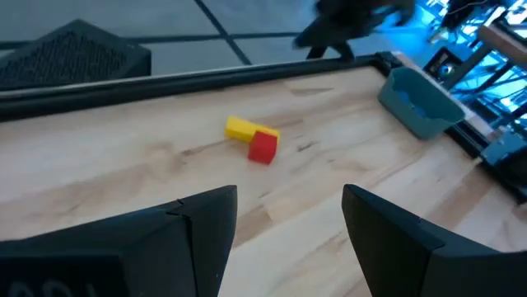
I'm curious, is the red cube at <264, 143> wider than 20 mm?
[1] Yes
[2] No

1

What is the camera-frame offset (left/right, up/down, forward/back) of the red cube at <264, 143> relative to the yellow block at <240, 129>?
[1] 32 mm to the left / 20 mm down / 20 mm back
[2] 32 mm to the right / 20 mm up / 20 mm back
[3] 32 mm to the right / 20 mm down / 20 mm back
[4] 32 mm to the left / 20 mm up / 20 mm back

3

